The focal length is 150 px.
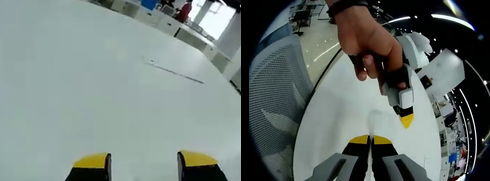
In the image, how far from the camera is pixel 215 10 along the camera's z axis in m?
4.441

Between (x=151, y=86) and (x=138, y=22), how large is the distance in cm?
72.0

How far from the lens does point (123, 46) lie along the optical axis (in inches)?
20.14

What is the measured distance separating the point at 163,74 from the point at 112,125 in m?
0.293

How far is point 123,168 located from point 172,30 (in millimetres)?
2673

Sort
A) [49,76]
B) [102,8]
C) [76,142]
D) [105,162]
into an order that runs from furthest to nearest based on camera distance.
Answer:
[102,8], [49,76], [76,142], [105,162]

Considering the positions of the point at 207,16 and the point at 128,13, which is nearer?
the point at 128,13

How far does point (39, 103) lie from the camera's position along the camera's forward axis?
21.7cm

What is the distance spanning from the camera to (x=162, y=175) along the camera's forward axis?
20.5cm

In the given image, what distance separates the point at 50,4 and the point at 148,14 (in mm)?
1975

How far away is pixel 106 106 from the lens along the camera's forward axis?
0.906ft

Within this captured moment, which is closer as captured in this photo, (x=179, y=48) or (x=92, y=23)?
(x=92, y=23)

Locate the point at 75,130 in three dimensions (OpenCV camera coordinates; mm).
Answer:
(-68, 60, 211)

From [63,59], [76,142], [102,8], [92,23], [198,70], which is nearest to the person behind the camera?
[76,142]

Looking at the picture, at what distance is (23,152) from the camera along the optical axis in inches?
5.95

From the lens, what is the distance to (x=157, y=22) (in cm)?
231.8

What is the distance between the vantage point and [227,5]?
155.38 inches

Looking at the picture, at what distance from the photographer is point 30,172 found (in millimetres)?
137

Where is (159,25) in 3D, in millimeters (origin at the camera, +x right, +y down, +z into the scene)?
(646, -1124, 2353)

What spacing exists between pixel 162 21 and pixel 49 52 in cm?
244.1

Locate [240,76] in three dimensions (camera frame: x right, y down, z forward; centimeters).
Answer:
(415.8, -43.7, 398.8)

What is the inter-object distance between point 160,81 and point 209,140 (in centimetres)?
21.9

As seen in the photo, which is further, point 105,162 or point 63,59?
point 63,59
